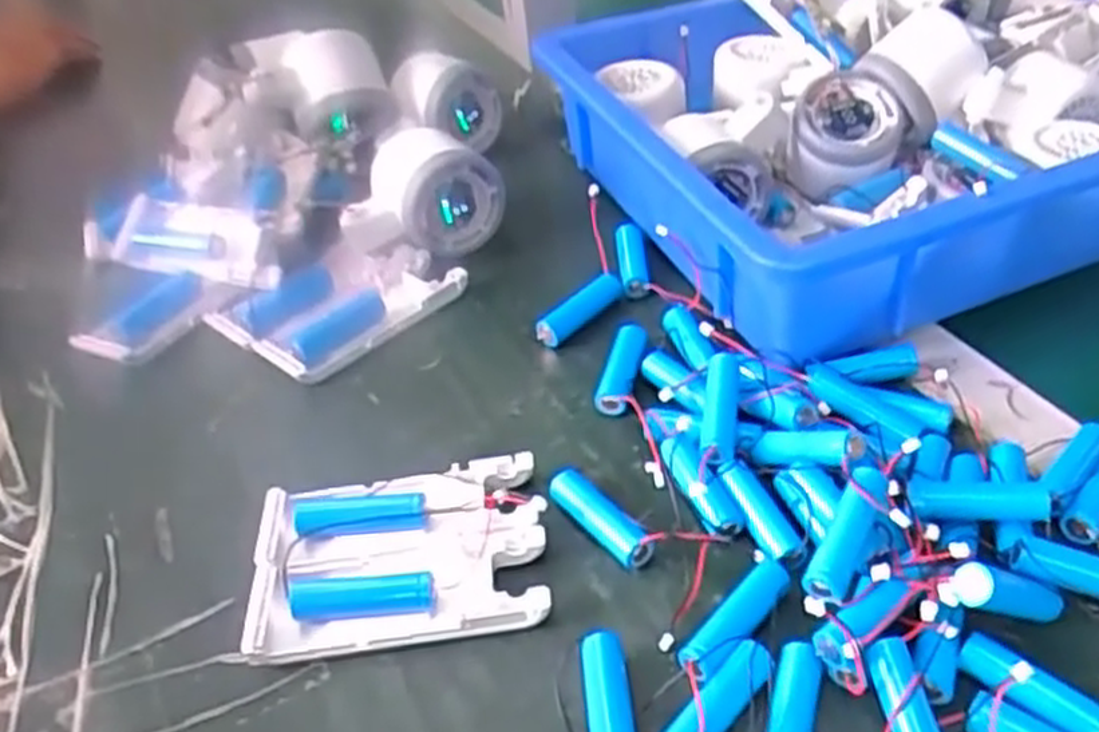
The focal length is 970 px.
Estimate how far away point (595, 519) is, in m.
0.368
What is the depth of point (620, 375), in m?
0.443
